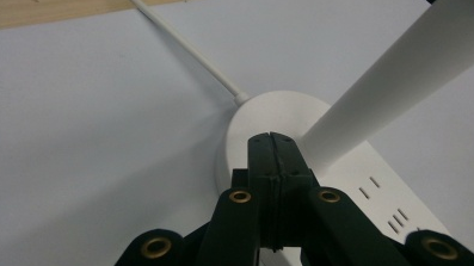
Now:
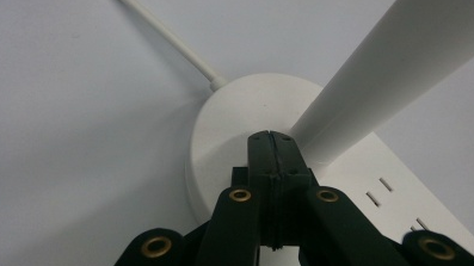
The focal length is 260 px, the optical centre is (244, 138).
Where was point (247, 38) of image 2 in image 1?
[261, 57]
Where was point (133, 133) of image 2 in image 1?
[172, 137]
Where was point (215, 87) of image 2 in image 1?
[239, 102]
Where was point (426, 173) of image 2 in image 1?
[410, 175]
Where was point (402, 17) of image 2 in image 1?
[383, 71]
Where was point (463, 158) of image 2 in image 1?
[442, 163]
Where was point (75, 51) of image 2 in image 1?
[122, 69]
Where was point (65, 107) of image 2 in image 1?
[117, 116]
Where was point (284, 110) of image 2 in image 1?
[295, 122]
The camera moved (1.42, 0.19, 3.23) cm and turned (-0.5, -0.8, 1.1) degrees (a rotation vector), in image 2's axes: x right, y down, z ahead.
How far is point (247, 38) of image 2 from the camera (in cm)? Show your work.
Same point in image 1: (261, 57)
Lens distortion: small
Corrected for the turn = (261, 57) rotated by (0.5, 0.8, -1.1) degrees = (263, 54)
Parallax in x = 263 − 247 = 16 px
Pixels from centre = 263 − 244 = 19 px
Depth = (focal length × move right − pixels from centre × move ahead) ÷ parallax = (260 × 1.42 − 19 × 3.23) ÷ 16 = (369.2 − 61.37) ÷ 16 = 307.83 ÷ 16 = 19.2 cm
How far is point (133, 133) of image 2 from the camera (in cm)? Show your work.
Same point in image 1: (172, 137)
Lens distortion: small
Corrected for the turn = (172, 137) rotated by (0.5, 0.8, -1.1) degrees = (176, 136)
Parallax in x = 176 − 133 = 43 px
Pixels from centre = 176 − 244 = -68 px
Depth = (focal length × move right − pixels from centre × move ahead) ÷ parallax = (260 × 1.42 − (-68) × 3.23) ÷ 43 = (369.2 − (-219.64)) ÷ 43 = 588.84 ÷ 43 = 13.7 cm
